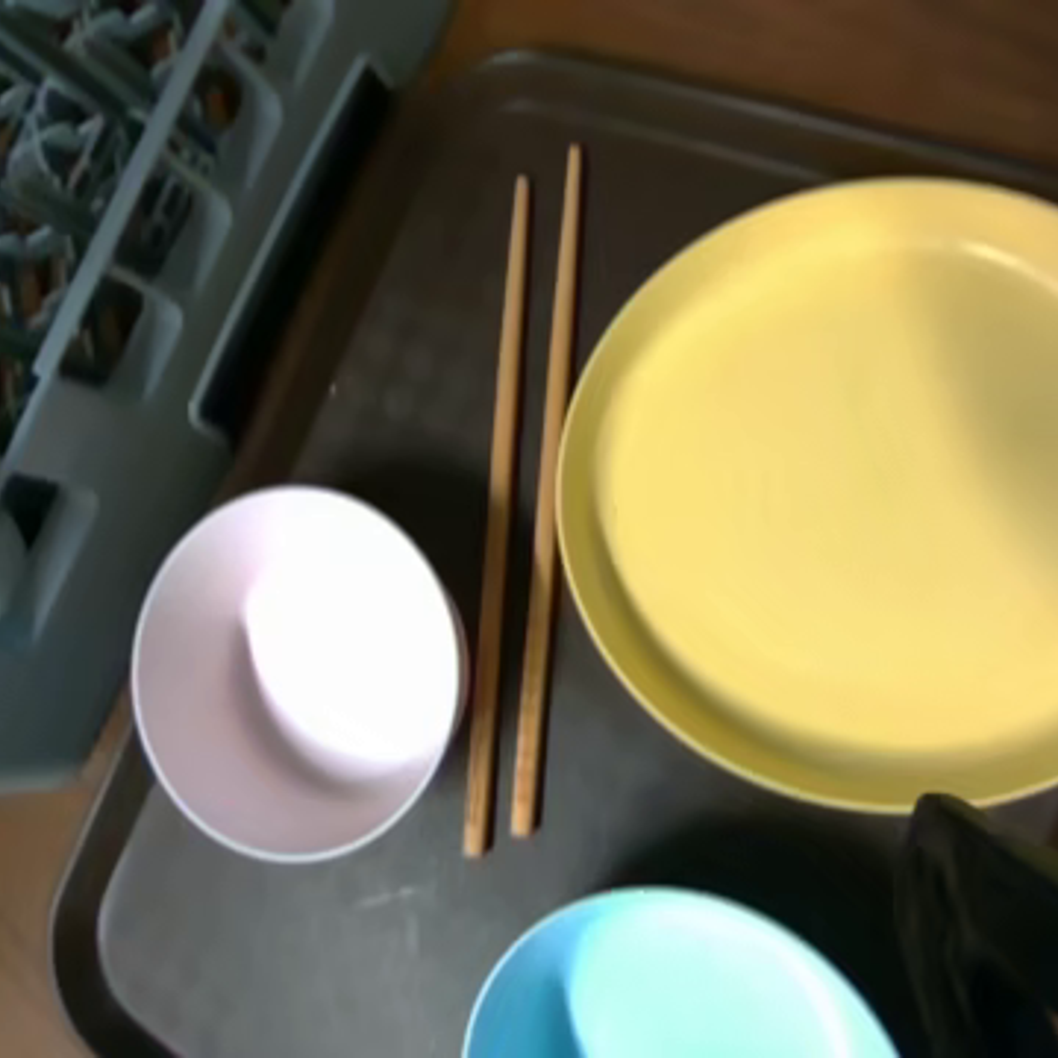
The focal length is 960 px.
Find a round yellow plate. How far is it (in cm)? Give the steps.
Location: (915, 459)
Opposite edges: (912, 180), (912, 800)
Apparent size = 800 − 180 = 620 px
True size ≈ 18.4 cm
Distance from the camera = focal length × true size / apparent size = 960 × 18.4 / 620 = 28.5 cm
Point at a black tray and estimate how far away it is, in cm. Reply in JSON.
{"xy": [236, 956], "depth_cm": 35.5}
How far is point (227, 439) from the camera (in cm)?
37.7
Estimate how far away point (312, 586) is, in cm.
35.2
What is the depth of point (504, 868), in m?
0.322
